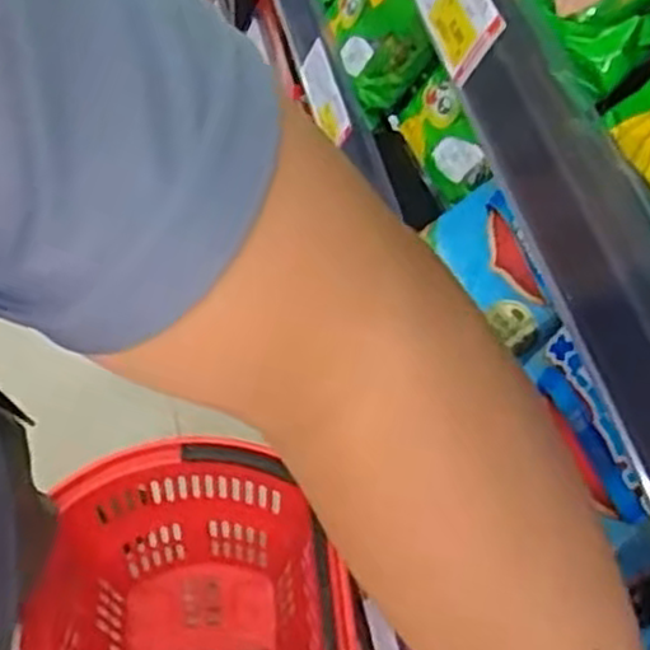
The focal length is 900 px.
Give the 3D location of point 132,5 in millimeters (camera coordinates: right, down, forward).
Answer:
(-41, -68, 183)

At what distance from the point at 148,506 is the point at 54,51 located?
958 millimetres

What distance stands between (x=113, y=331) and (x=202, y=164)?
43 mm

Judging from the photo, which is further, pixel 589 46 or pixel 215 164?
pixel 589 46

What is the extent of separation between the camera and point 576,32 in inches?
13.62

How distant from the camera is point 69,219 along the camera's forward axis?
0.608ft

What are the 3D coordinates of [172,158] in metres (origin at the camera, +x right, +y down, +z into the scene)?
(-0.034, -0.037, 0.192)

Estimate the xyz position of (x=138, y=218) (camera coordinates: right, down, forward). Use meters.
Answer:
(-0.040, -0.023, 0.191)

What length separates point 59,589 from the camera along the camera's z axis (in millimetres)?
958

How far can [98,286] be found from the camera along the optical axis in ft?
0.64

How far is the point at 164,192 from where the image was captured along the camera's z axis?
192 mm

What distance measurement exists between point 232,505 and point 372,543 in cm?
85.5

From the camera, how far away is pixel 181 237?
0.640 feet

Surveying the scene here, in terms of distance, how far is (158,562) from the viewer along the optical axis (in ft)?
3.96

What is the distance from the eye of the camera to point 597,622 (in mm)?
272

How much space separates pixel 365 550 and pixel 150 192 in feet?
0.45

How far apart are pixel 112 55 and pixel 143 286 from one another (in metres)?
0.05

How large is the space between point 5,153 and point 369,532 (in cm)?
15.3

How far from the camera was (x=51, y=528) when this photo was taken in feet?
2.54
